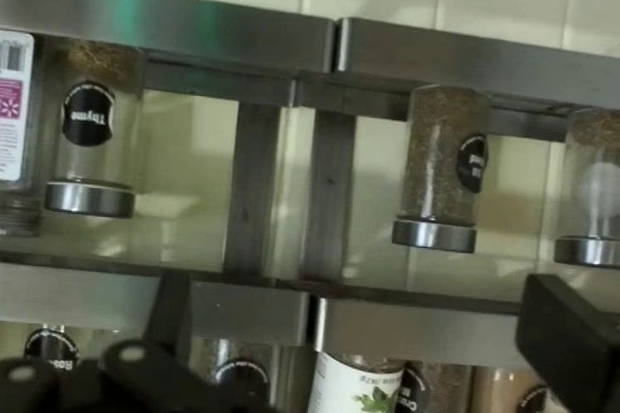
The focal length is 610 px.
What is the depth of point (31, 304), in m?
0.265
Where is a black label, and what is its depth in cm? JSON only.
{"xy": [89, 99], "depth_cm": 29.4}
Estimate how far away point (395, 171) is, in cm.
36.7
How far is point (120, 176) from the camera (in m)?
0.303
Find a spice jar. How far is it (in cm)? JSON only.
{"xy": [101, 68], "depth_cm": 29.6}
